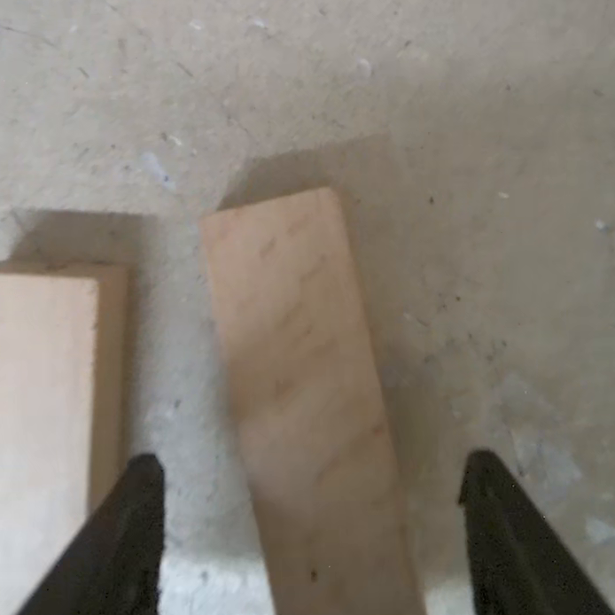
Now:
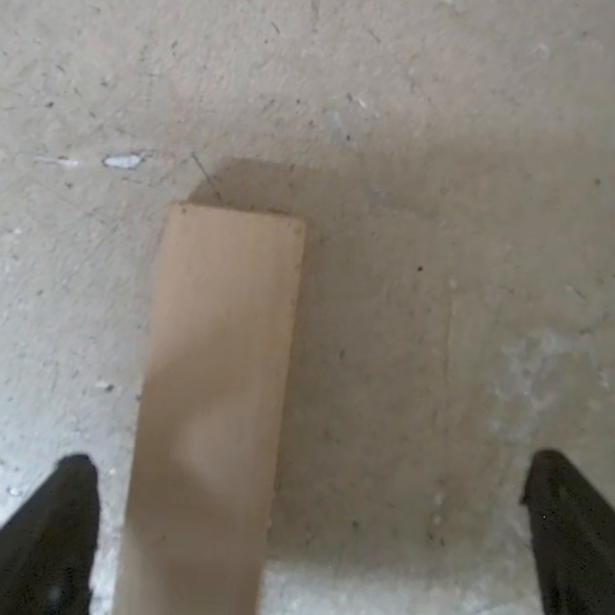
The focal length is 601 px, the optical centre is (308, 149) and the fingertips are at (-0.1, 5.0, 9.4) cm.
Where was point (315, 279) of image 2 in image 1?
[143, 329]
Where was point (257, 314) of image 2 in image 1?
[57, 377]
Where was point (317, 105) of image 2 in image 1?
[132, 148]
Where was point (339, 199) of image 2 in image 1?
[162, 244]
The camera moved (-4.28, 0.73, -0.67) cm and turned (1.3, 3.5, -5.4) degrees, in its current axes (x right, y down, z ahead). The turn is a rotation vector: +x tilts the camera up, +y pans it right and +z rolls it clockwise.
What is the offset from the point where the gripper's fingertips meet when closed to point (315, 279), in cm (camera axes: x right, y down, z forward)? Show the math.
Same point in image 1: (143, 329)
Lens distortion: small
Without the rotation = (143, 329) rotated by (-1.3, -3.5, 5.4) degrees = (84, 329)
Disparity in x = 84 - 315 = -231 px
Pixels from centre = 84 - 308 = -224 px
Depth = (focal length * move right - pixels from centre * move ahead) / disparity = (601 * (-4.28) - (-224) * (-0.67)) / (-231) = (-2572.28 - 150.08) / (-231) = -2722.36 / (-231) = 11.8 cm
Right of the camera ~ 0.1 cm
Down from the camera ~ 2.4 cm
Offset = (right, down, depth) - fingertips = (0.1, 2.4, 11.8) - (-0.1, 5.0, 9.4) = (0.2, -2.6, 2.4) cm
Is that point where the fingertips would close? no
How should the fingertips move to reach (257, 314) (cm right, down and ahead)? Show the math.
Same point in image 1: (57, 377)
Lens distortion: small
Without the rotation = (57, 377) rotated by (-1.3, -3.5, 5.4) degrees = (-12, 372)
Disparity in x = -12 - 257 = -269 px
Pixels from centre = -12 - 308 = -320 px
Depth = (focal length * move right - pixels from centre * move ahead) / disparity = (601 * (-4.28) - (-320) * (-0.67)) / (-269) = (-2572.28 - 214.4) / (-269) = -2786.68 / (-269) = 10.4 cm
Right of the camera ~ -0.9 cm
Down from the camera ~ 2.6 cm
Offset = (right, down, depth) - fingertips = (-0.9, 2.6, 10.4) - (-0.1, 5.0, 9.4) = (-0.8, -2.4, 1.0) cm
Is that point where the fingertips would close? no
